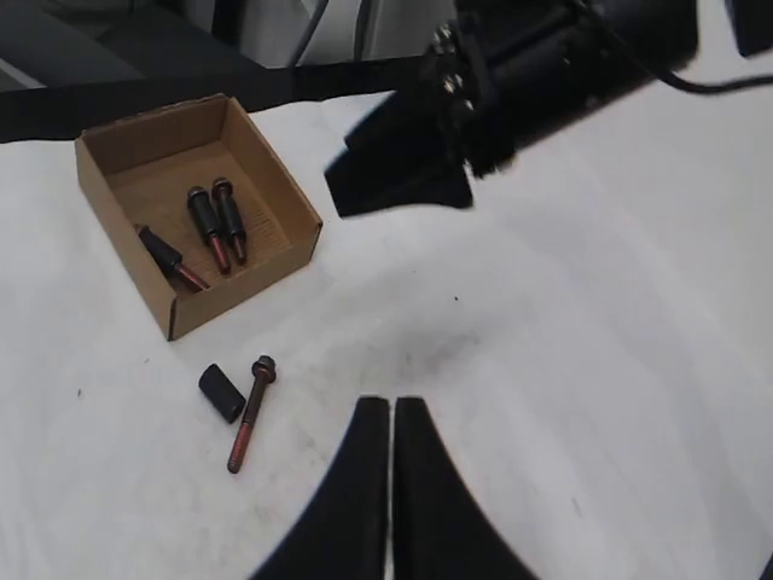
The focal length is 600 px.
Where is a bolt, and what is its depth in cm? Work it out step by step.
Pixel: (263, 369)
Opposite edges: (238, 472), (268, 357)
Size in the image = √((268 - 238)² + (472 - 357)²) = 119 px
Actual size ≈ 7.3 cm
Depth = focal length · actual size / size in the image = 600 · 7.3 / 119 = 36.8 cm
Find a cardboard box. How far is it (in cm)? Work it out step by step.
Pixel: (140, 162)
Opposite edges: (147, 113), (253, 295)
Size in the image = √((253 - 147)² + (295 - 113)²) = 211 px
Actual size ≈ 15.7 cm
Depth = focal length · actual size / size in the image = 600 · 15.7 / 211 = 44.6 cm
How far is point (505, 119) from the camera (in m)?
0.237
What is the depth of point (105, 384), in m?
0.376
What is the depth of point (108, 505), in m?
0.336
